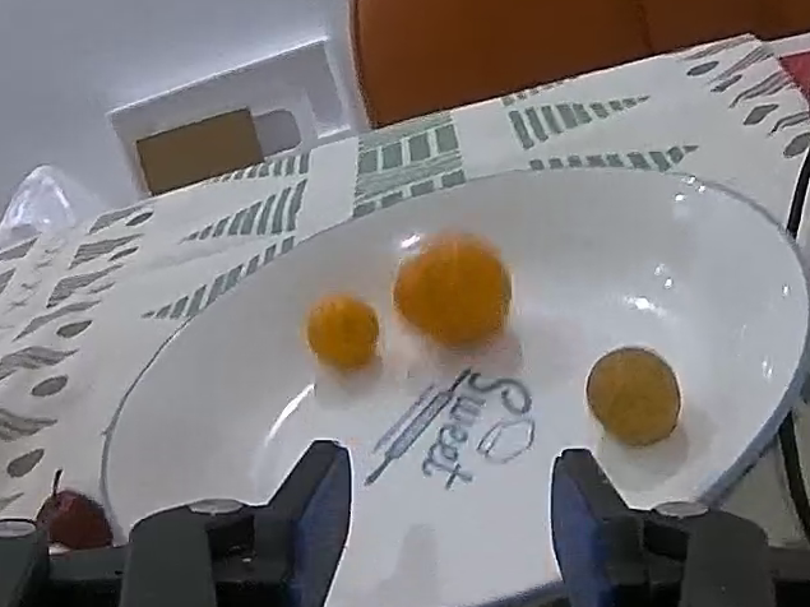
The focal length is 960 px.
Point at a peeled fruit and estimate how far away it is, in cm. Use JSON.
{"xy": [635, 395], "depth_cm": 24.2}
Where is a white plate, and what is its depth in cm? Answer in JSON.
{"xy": [614, 256], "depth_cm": 31.2}
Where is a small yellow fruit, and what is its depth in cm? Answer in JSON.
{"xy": [345, 320], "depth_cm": 31.6}
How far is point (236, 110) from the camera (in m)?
1.766
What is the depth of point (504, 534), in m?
0.237
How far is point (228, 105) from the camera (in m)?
1.763
